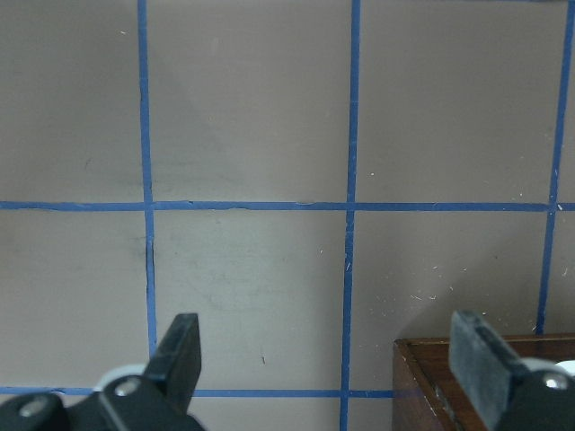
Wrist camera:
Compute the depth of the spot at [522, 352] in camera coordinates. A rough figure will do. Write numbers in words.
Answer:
four hundred eighty-one millimetres
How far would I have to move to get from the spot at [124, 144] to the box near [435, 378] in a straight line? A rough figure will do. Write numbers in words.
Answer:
four hundred twenty-six millimetres
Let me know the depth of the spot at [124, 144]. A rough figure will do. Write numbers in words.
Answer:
four hundred eighty-five millimetres
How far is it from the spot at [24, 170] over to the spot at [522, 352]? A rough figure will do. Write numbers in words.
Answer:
six hundred fourteen millimetres
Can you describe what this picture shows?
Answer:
A robot gripper's two dark fingers are seen over a grey surface marked with a grid of blue lines, with part of a dark brown wooden object at the lower right.
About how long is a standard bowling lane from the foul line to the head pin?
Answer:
It is 60 feet, or about 18.3 metres, long.
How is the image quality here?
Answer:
The surface and its lines are fairly sharp and evenly lit, while the gripper fingers look blurry.
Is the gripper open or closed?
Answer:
It is open.
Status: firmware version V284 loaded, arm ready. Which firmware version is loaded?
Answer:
The loaded firmware version is V284.
